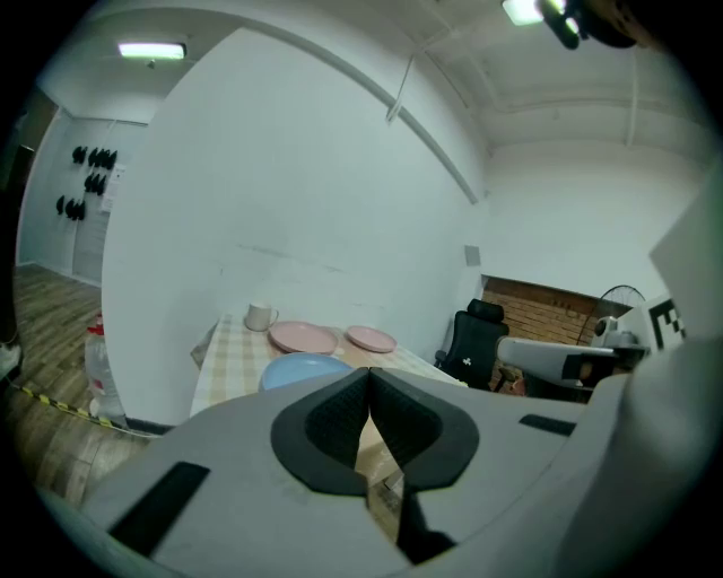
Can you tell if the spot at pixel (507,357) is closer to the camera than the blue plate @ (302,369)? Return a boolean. True
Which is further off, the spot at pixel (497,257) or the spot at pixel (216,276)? The spot at pixel (497,257).
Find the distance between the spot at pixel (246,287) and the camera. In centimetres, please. 59.8 centimeters.
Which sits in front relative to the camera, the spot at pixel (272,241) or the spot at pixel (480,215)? The spot at pixel (272,241).
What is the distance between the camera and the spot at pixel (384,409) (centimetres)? 8.5 centimeters.
